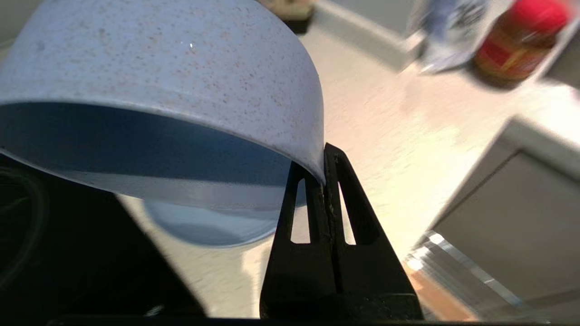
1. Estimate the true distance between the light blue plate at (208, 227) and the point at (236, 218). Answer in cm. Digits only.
2.9
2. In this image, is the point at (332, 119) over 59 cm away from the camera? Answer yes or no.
no
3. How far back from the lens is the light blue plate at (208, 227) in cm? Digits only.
29.4
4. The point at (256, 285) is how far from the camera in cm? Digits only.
28.0
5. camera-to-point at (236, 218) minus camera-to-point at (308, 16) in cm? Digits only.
-13.5
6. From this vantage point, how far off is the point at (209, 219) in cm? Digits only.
29.8
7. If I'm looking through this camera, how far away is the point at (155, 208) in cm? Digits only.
30.0
